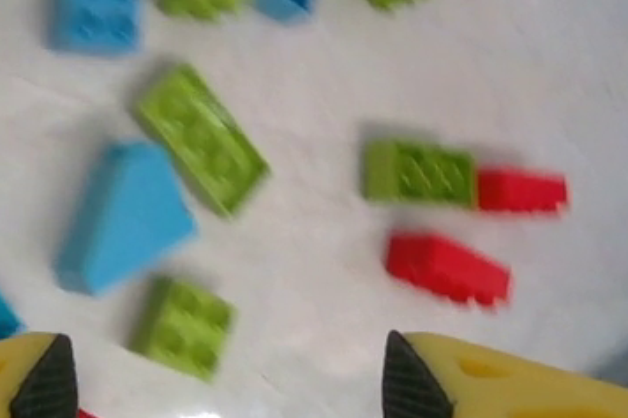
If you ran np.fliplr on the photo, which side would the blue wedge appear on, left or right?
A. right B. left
A
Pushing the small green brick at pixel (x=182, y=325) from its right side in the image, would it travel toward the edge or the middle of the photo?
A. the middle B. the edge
B
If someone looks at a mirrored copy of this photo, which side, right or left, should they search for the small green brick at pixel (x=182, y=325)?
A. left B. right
B
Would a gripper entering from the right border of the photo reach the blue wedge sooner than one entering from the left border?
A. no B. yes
A
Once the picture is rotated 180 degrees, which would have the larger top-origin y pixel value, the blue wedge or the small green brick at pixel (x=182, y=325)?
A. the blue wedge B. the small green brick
A
